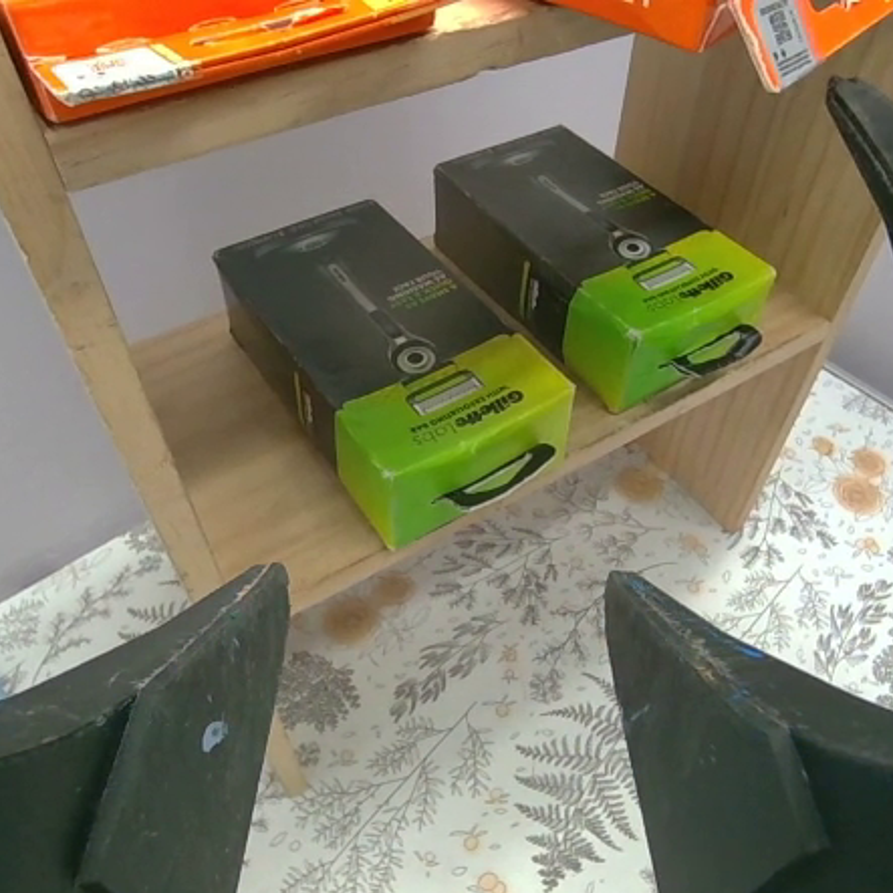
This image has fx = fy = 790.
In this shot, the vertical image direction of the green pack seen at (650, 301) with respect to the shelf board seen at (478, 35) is down.
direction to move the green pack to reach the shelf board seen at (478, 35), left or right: left
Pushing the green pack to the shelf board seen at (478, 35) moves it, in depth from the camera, closer
